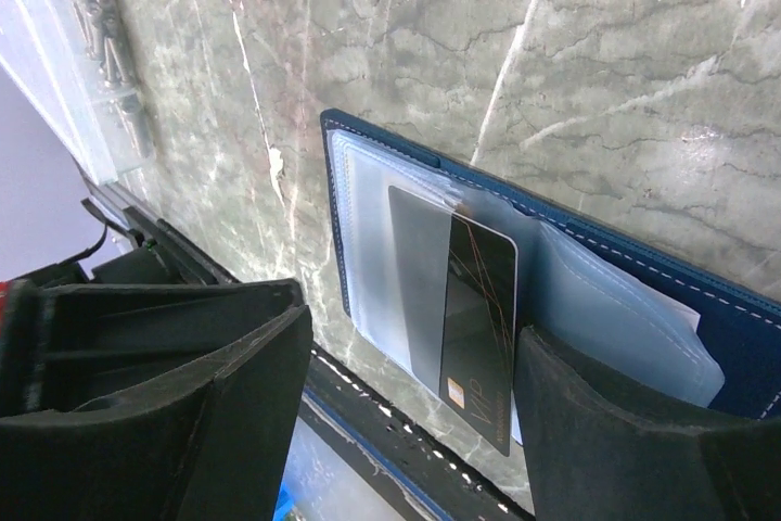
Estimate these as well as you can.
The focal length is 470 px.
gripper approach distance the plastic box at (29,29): 17 cm
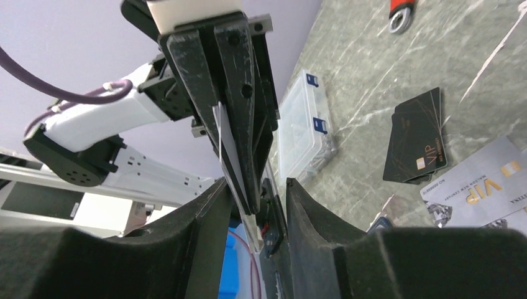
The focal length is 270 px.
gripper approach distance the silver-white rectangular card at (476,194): 3 cm
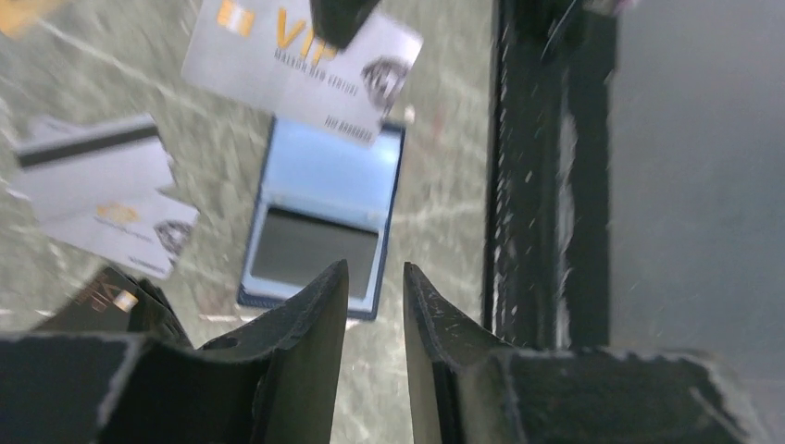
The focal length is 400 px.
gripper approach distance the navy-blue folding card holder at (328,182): 13 cm
